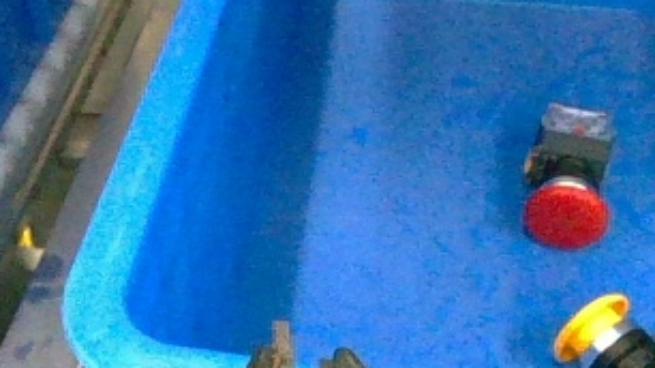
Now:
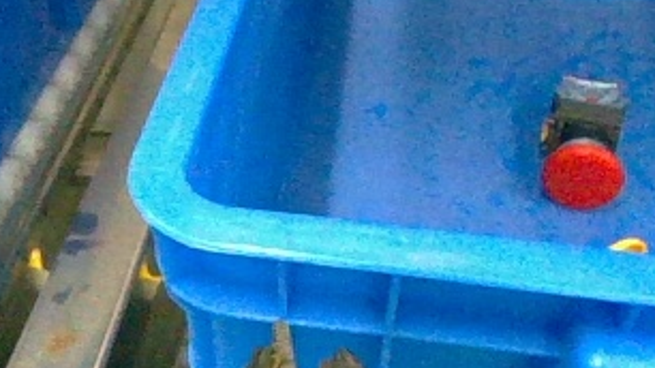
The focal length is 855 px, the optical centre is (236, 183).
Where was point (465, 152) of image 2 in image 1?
[446, 182]
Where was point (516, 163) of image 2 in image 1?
[499, 195]
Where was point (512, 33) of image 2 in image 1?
[499, 46]
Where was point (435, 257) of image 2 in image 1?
out of view
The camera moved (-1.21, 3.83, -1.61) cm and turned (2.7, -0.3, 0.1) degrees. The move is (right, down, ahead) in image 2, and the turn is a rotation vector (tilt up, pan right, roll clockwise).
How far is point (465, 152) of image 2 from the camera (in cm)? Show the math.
Match in image 1: (446, 182)
Lens distortion: small
With the camera's turn undone = (446, 182) rotated by (-2.7, 0.3, -0.1) degrees = (451, 222)
Parallax in y = 222 − 152 = 70 px
Pixels from centre = 222 − 183 = 39 px
Depth = (focal length × move down − pixels from centre × move ahead) / parallax = (855 × 3.83 − 39 × (-1.61)) / 70 = (3274.65 − (-62.79)) / 70 = 3337.44 / 70 = 47.7 cm
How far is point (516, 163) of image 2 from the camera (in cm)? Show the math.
Match in image 1: (499, 195)
Lens distortion: small
With the camera's turn undone = (499, 195) rotated by (-2.7, 0.3, -0.1) degrees = (504, 235)
Parallax in y = 235 − 163 = 72 px
Pixels from centre = 235 − 183 = 52 px
Depth = (focal length × move down − pixels from centre × move ahead) / parallax = (855 × 3.83 − 52 × (-1.61)) / 72 = (3274.65 − (-83.72)) / 72 = 3358.37 / 72 = 46.6 cm
